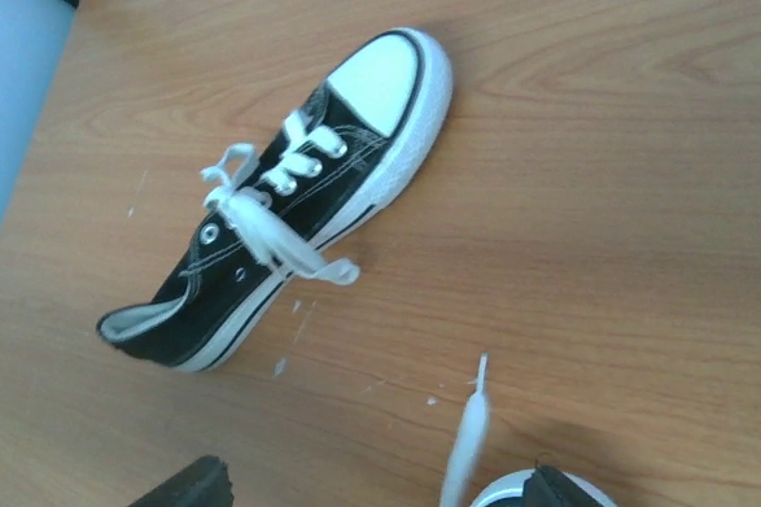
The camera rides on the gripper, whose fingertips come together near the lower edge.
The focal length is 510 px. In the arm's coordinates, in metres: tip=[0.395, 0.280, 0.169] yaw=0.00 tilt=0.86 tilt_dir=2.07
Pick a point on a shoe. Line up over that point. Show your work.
Shoe: pixel (350, 149)
Going straight down, the gripper lands at: (532, 474)
Offset right in the picture ≈ -0.081 m
Offset up in the picture ≈ 0.162 m
Picture right, in the arm's axes = (cos(yaw), sin(yaw)) = (cos(0.00), sin(0.00)) = (1.000, 0.000)
Picture up, in the arm's axes = (-sin(yaw), cos(yaw)) = (0.000, 1.000)
Move = offset right · picture right + offset up · picture up = -0.081 · (1.000, 0.000) + 0.162 · (0.000, 1.000) = (-0.081, 0.162) m
New position = tip + move = (0.395, 0.280) + (-0.081, 0.162) = (0.314, 0.442) m
Length of the move = √((-0.081)² + 0.162²) = 0.181 m
Lined up already (within 0.02 m)? 0.181 ≥ 0.02, so no
